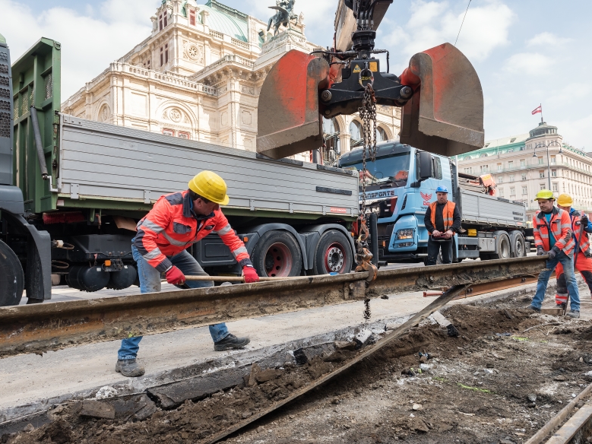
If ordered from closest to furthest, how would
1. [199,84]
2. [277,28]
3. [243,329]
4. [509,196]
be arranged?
[243,329]
[199,84]
[277,28]
[509,196]

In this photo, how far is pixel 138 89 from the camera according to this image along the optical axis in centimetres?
3208

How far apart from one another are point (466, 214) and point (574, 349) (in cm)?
757

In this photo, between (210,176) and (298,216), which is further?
(298,216)

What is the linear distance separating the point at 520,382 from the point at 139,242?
10.5 ft

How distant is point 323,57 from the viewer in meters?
4.97

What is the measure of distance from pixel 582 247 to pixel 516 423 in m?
4.86

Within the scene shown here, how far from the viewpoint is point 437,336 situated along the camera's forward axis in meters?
4.79

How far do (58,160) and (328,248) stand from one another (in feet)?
15.5

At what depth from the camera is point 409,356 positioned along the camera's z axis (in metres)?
4.23

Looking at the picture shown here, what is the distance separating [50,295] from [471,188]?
11.7 m

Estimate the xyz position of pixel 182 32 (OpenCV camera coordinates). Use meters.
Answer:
(-10.17, -16.93, 41.41)

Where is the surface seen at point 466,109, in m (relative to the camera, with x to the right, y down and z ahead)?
(1.73, -1.14, 4.64)

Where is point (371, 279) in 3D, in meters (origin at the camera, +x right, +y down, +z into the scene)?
(0.56, 0.42, 3.40)

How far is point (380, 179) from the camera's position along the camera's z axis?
1031 centimetres

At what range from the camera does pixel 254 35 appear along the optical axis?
1950 inches

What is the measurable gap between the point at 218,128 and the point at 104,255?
102 feet

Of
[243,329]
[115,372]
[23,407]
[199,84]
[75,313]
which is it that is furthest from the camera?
[199,84]

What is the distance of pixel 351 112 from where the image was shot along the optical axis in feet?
16.3

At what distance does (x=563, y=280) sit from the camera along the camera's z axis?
635cm

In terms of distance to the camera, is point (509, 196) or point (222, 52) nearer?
point (222, 52)

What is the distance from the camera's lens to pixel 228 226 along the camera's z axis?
4207 millimetres

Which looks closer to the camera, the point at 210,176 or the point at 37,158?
the point at 210,176
